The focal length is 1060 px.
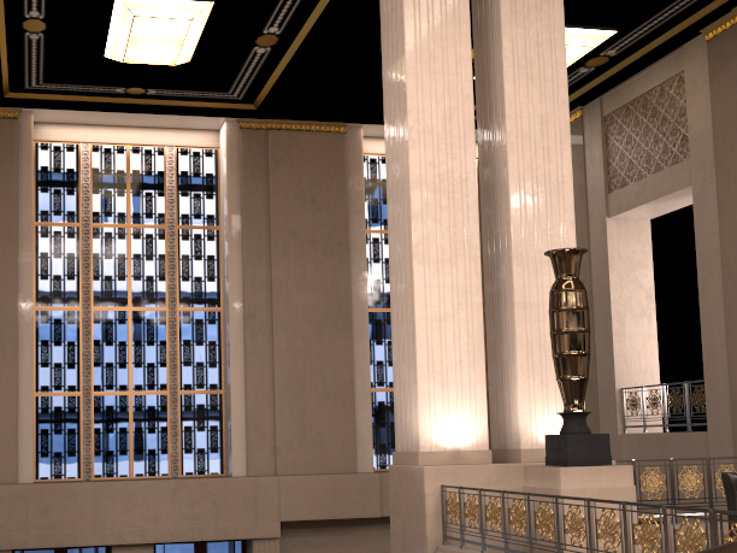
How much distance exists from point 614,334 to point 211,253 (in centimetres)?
642

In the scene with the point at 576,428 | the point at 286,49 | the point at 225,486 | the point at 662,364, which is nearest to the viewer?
the point at 576,428

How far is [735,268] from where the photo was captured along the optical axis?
13.5 metres

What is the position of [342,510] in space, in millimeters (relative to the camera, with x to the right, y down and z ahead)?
(-398, 3589, 16148)

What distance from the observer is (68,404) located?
52.8 ft

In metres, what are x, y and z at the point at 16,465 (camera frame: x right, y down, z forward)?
(-5.18, 2.78, 15.12)

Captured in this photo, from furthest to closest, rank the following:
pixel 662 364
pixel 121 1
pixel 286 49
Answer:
1. pixel 662 364
2. pixel 286 49
3. pixel 121 1

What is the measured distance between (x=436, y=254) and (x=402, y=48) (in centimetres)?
207

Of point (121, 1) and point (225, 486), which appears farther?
point (225, 486)

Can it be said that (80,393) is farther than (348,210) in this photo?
No

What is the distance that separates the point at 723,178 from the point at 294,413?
7040 millimetres

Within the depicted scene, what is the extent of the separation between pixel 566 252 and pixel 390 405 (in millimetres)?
8902

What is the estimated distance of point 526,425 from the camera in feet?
34.0

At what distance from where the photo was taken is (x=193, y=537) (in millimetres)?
15373

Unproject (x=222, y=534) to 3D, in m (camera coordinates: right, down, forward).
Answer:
(-2.18, 3.84, 15.51)

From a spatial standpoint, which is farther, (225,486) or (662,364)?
(662,364)

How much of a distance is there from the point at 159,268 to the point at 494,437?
25.5 ft

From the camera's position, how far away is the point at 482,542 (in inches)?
346

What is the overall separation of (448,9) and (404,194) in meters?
1.91

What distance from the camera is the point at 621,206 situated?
16170mm

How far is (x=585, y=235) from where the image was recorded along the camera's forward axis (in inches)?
670

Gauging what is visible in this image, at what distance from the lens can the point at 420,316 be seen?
33.4 ft

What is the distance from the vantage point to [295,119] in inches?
676
